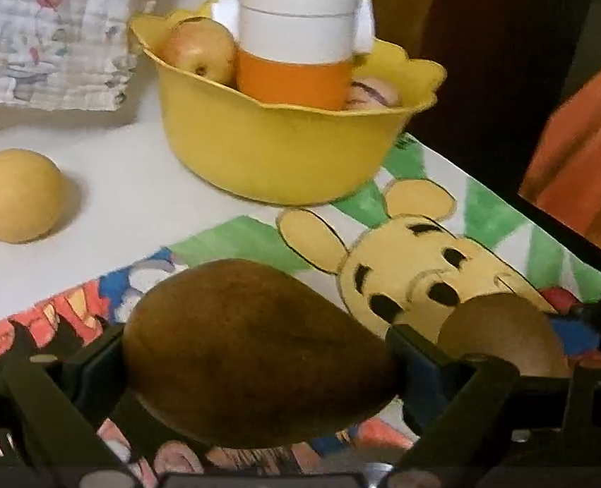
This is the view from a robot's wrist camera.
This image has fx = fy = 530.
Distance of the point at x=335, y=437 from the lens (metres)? It's 0.233 metres away.
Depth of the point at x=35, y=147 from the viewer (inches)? It's about 13.9 inches away.
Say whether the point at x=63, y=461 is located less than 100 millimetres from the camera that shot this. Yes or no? yes
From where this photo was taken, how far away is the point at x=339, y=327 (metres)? Its depth is about 0.130 metres.
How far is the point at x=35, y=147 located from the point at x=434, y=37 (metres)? ~0.352 metres
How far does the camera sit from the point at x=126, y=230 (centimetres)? 32.2 centimetres.
